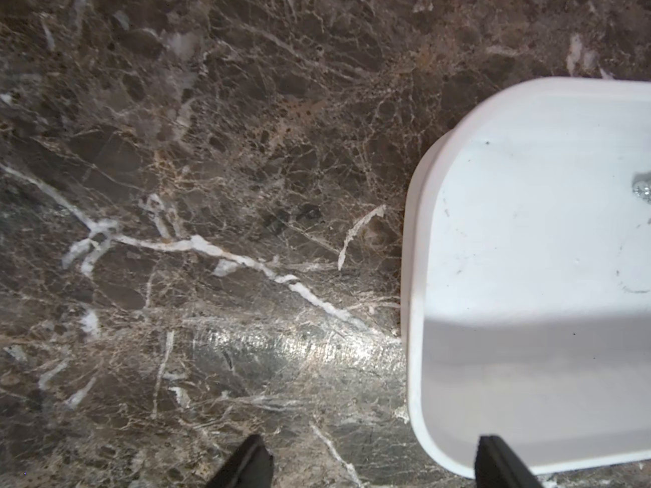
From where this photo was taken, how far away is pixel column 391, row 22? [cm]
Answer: 15.8 centimetres
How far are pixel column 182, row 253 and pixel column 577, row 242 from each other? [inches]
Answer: 8.6 inches
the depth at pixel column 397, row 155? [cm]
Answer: 17.1 centimetres
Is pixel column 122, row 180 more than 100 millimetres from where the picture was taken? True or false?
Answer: true
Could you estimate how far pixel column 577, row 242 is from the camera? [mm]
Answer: 178 millimetres
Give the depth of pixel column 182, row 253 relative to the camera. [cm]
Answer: 18.2 centimetres
